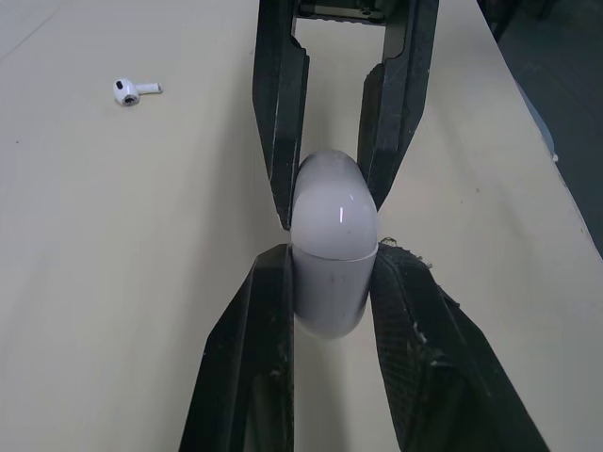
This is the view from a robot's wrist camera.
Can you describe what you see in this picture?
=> Two pairs of dark gripper fingers hold a glossy white earbud case between them above a pale tabletop, with a single white earbud lying off to the left.
what is distance of the white earbud case @ x=332, y=226 to the camera
(Unit: centimeters) Roughly is fine.
=> 8cm
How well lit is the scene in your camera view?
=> Fairly dim, with soft shadows
ok so point x=261, y=92 and point x=161, y=72, which one is further away from the camera in this shot
=> point x=161, y=72
